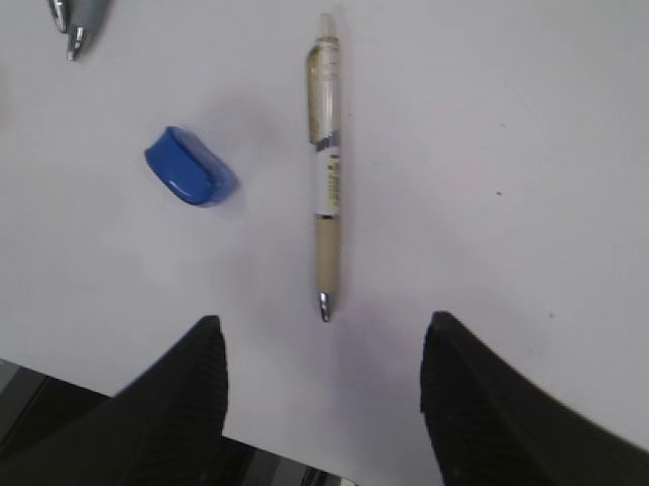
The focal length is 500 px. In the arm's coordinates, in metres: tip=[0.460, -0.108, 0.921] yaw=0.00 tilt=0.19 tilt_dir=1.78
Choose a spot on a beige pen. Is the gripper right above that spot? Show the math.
Beige pen: at (325, 191)
Spot straight below the gripper: (327, 215)
Offset right in the picture ≈ -0.001 m
Offset up in the picture ≈ 0.011 m
Picture right, in the arm's axes = (cos(yaw), sin(yaw)) = (cos(0.00), sin(0.00)) = (1.000, 0.000)
Picture up, in the arm's axes = (-sin(yaw), cos(yaw)) = (0.000, 1.000)
Move = offset right × picture right + offset up × picture up = -0.001 × (1.000, 0.000) + 0.011 × (0.000, 1.000) = (-0.001, 0.011) m
New position = tip + move = (0.460, -0.108) + (-0.001, 0.011) = (0.459, -0.097) m
Distance to move = √((-0.001)² + 0.011²) = 0.011 m
Lined up (within 0.02 m)? 0.011 < 0.02, so yes
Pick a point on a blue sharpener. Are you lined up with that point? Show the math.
Blue sharpener: at (190, 166)
Spot straight below the gripper: (327, 215)
Offset right in the picture ≈ -0.059 m
Offset up in the picture ≈ 0.026 m
Picture right, in the arm's axes = (cos(yaw), sin(yaw)) = (cos(0.00), sin(0.00)) = (1.000, 0.000)
Picture up, in the arm's axes = (-sin(yaw), cos(yaw)) = (0.000, 1.000)
Move = offset right × picture right + offset up × picture up = -0.059 × (1.000, 0.000) + 0.026 × (0.000, 1.000) = (-0.059, 0.026) m
New position = tip + move = (0.460, -0.108) + (-0.059, 0.026) = (0.401, -0.082) m
Distance to move = √((-0.059)² + 0.026²) = 0.064 m
Lined up (within 0.02 m)? 0.064 ≥ 0.02, so no
